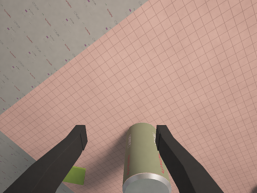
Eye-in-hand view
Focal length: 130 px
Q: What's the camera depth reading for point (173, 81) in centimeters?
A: It's 24.4 centimetres away.
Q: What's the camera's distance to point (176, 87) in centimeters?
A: About 24.7 centimetres.
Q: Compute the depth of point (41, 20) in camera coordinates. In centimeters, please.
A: I'd estimate 75.1 centimetres.
